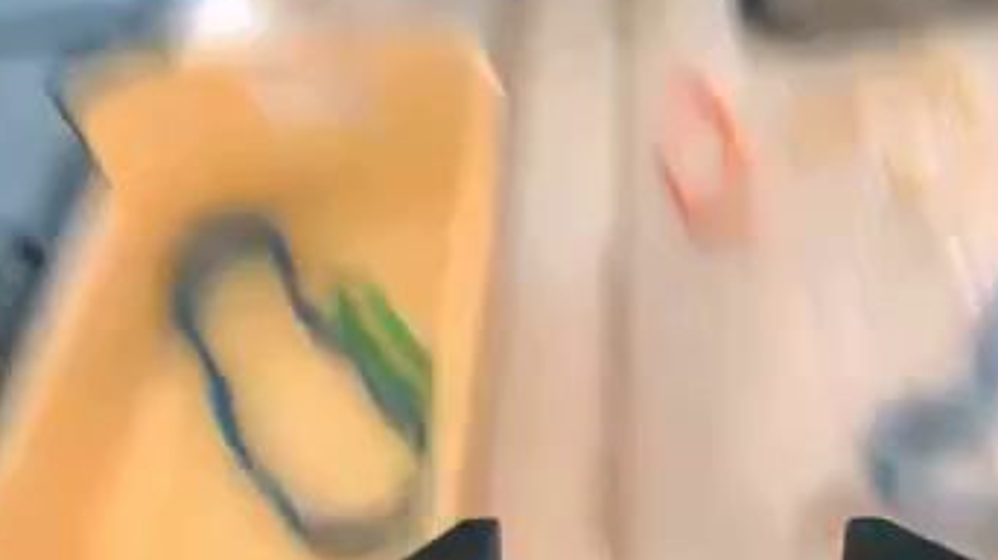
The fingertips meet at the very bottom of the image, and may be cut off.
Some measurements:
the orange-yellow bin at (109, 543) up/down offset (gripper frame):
down: 0.094 m
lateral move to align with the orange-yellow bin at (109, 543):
left: 0.159 m
